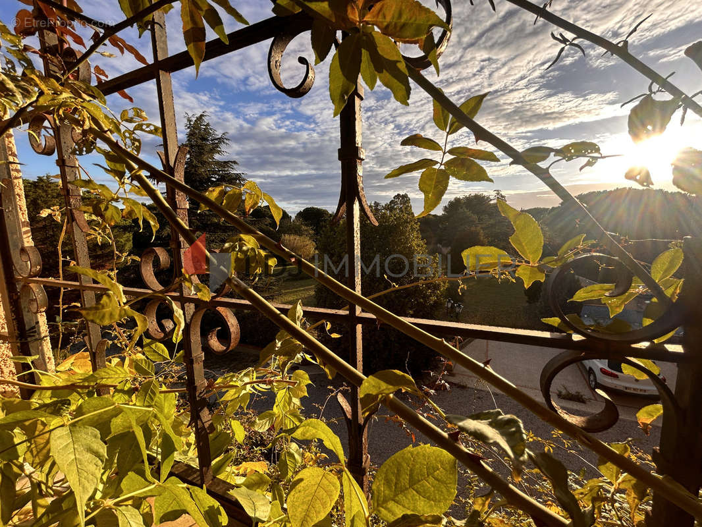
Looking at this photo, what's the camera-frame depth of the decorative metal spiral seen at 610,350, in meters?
It's 0.491 meters away.
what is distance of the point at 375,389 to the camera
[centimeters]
Looks like 31.2 centimeters.
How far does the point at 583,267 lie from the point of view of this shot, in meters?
Its depth is about 0.463 meters.
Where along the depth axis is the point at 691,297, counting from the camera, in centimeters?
It's 43.3 centimeters away.
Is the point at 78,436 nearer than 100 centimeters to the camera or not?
Yep.
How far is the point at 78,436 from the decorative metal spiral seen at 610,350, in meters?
Best guess: 0.601 meters.
